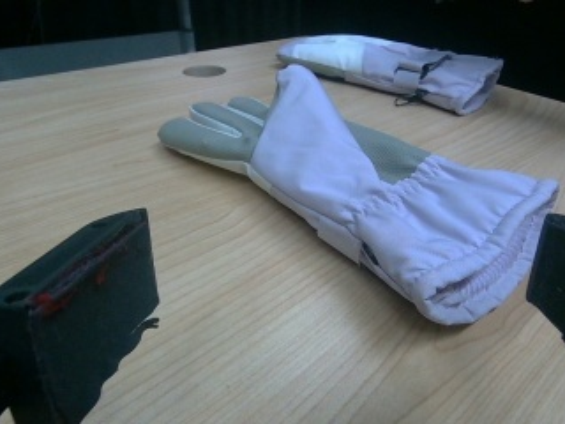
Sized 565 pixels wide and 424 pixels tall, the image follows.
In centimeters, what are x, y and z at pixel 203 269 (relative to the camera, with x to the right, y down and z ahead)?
(-3.7, 2.7, 18.2)

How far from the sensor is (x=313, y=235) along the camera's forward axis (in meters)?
0.20

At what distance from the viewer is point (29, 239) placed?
0.658 feet

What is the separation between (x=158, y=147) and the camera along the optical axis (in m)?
0.29

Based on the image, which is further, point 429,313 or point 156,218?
point 156,218

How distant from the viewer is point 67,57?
3.251ft

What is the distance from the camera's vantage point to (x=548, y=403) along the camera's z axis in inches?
5.03

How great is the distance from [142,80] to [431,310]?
15.39 inches

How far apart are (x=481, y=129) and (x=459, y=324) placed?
226 mm

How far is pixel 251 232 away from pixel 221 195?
0.135 feet

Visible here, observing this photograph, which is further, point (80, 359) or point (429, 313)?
point (429, 313)

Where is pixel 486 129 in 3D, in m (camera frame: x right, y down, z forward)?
(0.178, -0.071, 0.321)

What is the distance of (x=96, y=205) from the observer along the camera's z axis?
0.23 metres

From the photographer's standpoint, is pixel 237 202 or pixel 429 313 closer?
pixel 429 313

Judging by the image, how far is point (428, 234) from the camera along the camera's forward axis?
0.16 metres

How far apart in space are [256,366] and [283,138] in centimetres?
12.4

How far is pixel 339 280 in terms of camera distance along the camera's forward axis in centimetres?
17.8

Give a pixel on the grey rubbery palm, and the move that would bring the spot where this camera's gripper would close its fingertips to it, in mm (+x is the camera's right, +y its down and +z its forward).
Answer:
(394, 154), offset (50, -40, 112)
